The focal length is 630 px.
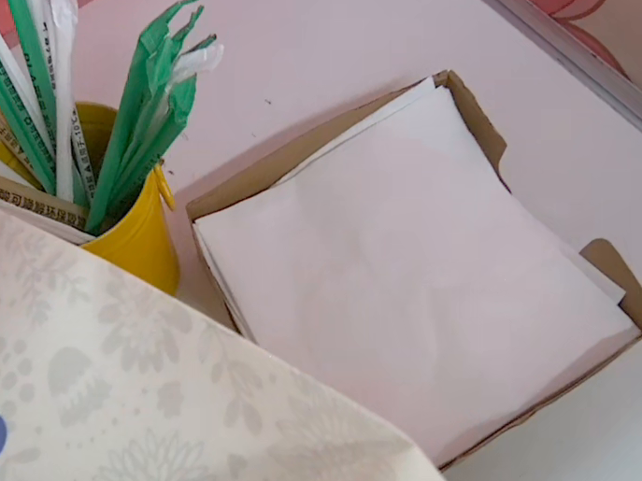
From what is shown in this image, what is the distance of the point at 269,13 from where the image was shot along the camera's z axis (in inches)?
22.27

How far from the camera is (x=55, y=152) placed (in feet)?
1.094

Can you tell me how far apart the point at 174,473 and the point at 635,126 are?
1.645ft

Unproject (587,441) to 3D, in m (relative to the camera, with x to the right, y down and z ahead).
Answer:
(0.163, 0.119, 0.400)

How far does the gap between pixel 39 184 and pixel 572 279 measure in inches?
12.84

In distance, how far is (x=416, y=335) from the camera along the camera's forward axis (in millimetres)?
385

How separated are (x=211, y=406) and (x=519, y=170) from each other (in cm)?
40.9

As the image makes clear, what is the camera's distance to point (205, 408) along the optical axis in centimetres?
13.2

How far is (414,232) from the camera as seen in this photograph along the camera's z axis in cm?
41.9

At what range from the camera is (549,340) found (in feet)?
1.270

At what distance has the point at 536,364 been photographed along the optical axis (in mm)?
378

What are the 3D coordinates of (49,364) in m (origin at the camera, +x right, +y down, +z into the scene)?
(-0.071, 0.030, 0.154)

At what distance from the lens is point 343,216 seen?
1.384 ft

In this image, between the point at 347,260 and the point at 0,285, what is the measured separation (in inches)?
10.07

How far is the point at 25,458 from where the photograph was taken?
142 millimetres

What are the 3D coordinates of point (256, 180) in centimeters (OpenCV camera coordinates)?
(-4.5, -3.5, 42.8)

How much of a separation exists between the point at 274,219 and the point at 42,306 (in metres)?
0.259
